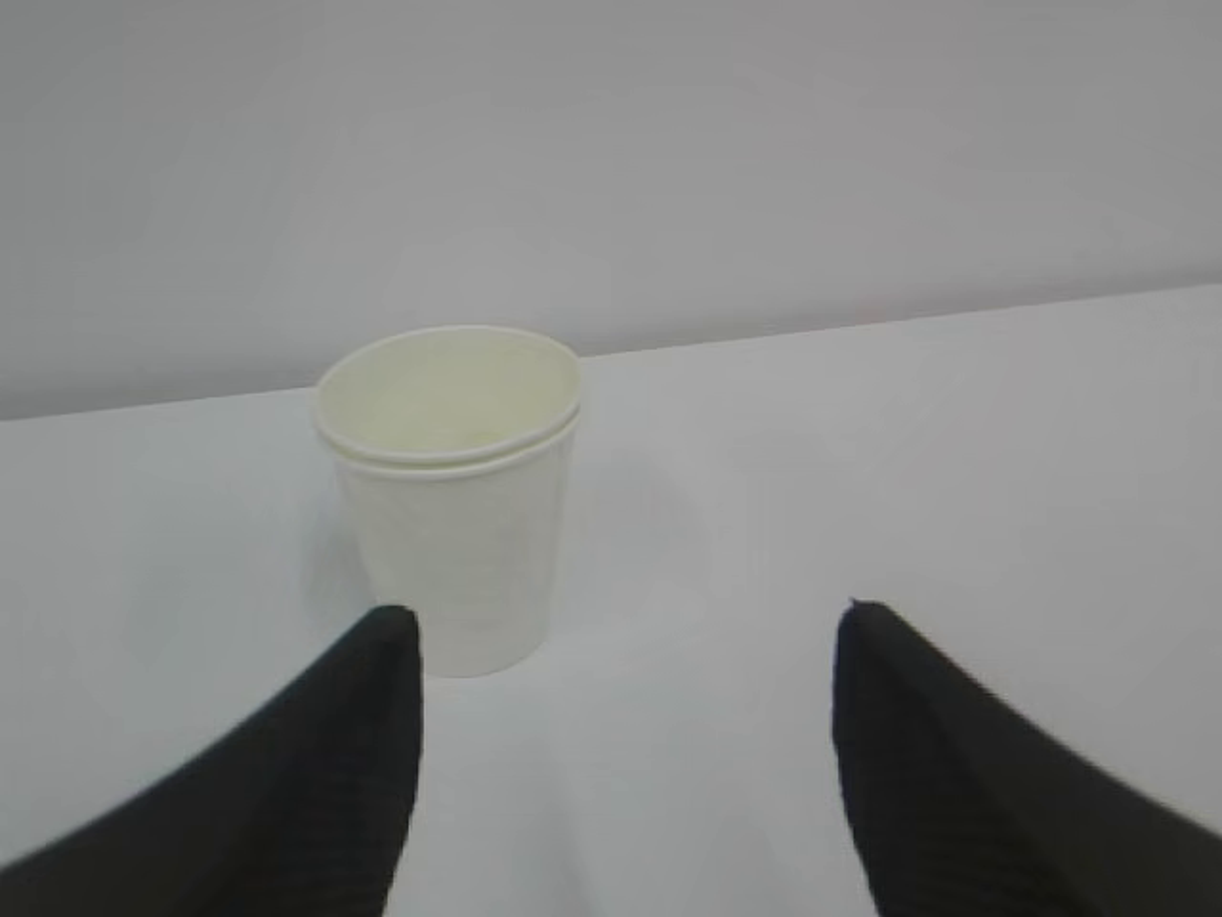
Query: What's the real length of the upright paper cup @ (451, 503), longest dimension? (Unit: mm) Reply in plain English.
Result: In real life, the upright paper cup @ (451, 503) is about 107 millimetres long.
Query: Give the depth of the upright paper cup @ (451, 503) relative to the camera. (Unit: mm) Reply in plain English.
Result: Looking through the camera, the upright paper cup @ (451, 503) is about 243 millimetres away.
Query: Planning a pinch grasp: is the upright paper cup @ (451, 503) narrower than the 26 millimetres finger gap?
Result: No.
